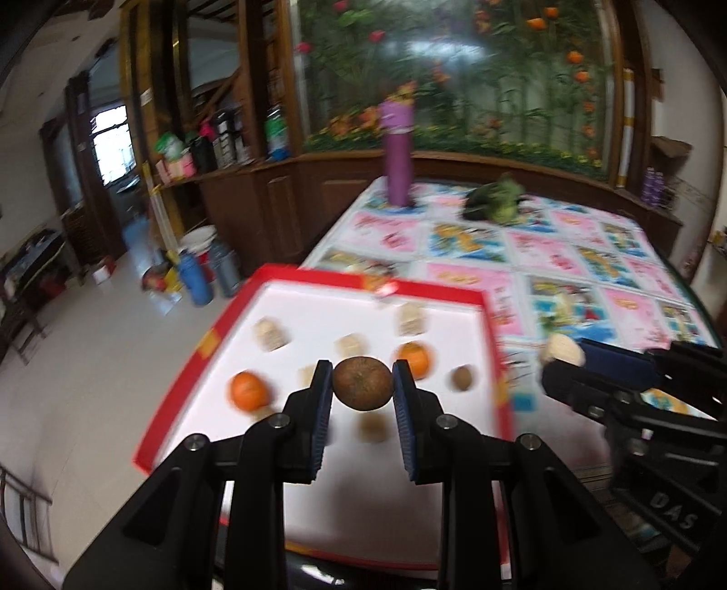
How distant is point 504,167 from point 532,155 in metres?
0.207

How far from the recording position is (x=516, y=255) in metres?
0.381

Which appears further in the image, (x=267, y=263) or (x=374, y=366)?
(x=267, y=263)

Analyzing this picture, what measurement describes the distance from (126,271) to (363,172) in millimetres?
2492

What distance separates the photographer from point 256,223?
4.661 ft

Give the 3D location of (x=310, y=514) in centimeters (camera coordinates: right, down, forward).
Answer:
(-3.2, 13.7, 13.6)

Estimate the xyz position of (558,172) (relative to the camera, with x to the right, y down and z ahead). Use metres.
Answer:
(0.976, -0.624, 1.018)

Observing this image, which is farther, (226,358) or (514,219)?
(514,219)

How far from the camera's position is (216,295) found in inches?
62.96

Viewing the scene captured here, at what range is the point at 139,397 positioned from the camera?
0.983 metres

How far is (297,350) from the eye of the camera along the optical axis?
247 millimetres

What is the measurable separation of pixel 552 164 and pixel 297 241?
1480 millimetres

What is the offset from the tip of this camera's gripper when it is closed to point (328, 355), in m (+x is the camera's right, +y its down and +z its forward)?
(-0.028, 0.015, 0.112)

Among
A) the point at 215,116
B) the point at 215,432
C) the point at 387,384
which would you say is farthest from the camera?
the point at 215,116

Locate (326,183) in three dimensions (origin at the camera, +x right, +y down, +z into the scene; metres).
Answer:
(-0.173, -0.596, 1.352)

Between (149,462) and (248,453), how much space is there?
0.172 m

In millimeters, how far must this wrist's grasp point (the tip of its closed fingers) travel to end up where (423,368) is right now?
92

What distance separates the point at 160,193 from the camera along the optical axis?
4.685 ft

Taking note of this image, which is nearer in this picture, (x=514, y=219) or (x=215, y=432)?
(x=215, y=432)

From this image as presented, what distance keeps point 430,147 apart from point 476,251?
1061mm

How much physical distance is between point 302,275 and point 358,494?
232 mm

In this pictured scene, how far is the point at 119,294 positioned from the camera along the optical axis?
1729 millimetres

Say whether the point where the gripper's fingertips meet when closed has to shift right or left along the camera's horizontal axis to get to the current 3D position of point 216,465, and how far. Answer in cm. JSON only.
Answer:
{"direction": "left", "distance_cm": 4.1}

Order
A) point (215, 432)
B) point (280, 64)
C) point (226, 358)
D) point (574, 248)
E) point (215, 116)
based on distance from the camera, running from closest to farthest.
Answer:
point (215, 432)
point (226, 358)
point (574, 248)
point (280, 64)
point (215, 116)

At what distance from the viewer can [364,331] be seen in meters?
0.266

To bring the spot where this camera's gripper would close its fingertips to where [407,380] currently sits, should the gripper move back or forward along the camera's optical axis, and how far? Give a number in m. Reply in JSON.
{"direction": "back", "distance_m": 0.030}

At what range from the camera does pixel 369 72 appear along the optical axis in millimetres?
1010
